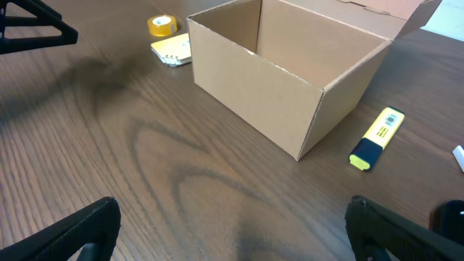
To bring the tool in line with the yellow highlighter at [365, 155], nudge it right.
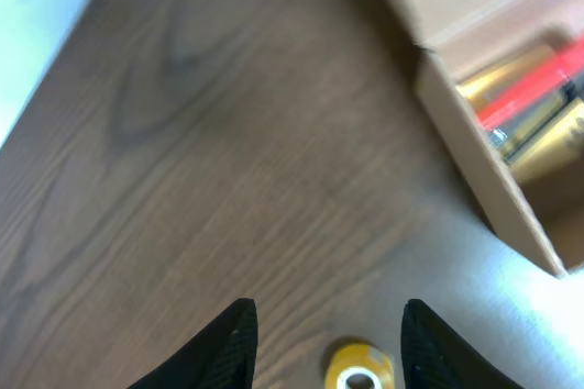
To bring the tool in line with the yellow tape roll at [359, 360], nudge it right.
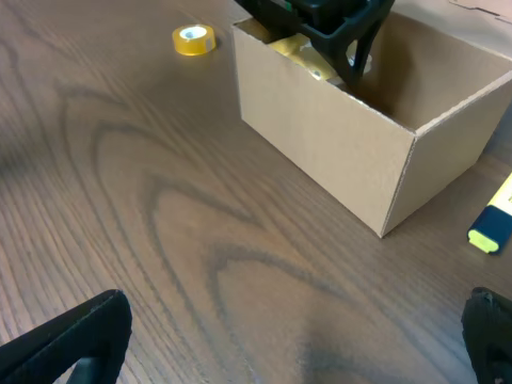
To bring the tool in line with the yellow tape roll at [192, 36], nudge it left.
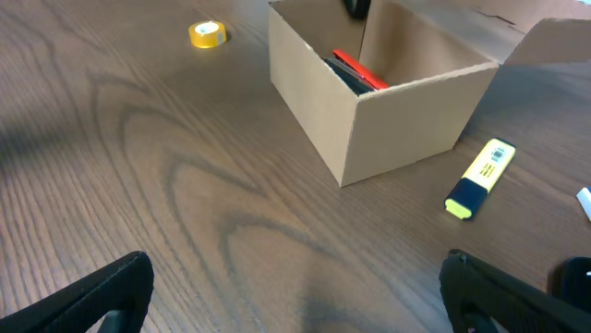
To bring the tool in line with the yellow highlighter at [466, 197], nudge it right.
